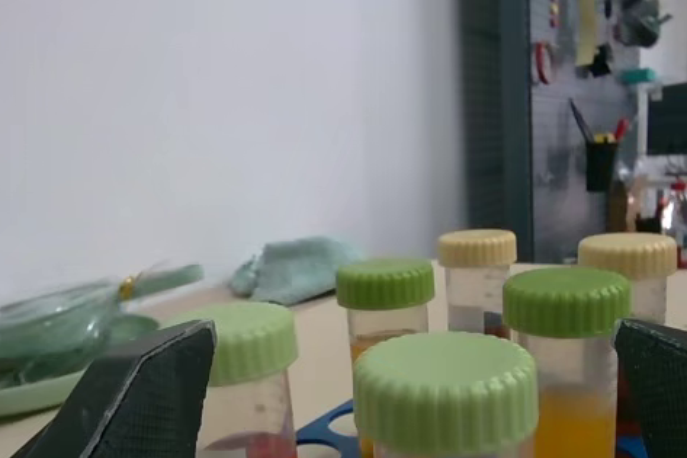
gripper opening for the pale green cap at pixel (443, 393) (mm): 33
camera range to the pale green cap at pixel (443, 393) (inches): 3.8
